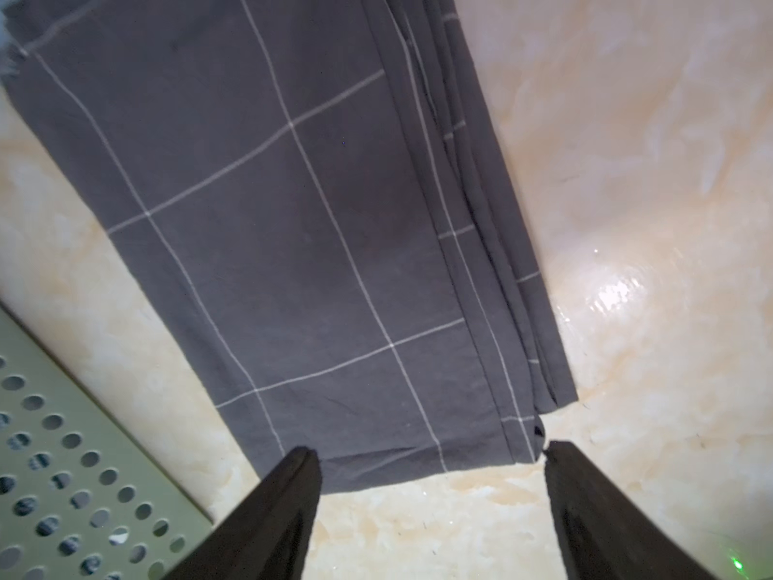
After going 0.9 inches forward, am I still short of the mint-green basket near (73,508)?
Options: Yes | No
Yes
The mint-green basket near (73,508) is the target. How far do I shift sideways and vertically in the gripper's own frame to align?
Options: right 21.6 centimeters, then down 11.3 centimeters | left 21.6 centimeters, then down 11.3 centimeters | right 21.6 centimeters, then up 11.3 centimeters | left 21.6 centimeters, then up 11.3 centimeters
left 21.6 centimeters, then down 11.3 centimeters
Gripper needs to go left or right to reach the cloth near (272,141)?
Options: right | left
left
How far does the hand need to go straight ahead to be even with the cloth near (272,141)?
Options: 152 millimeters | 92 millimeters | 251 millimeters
92 millimeters
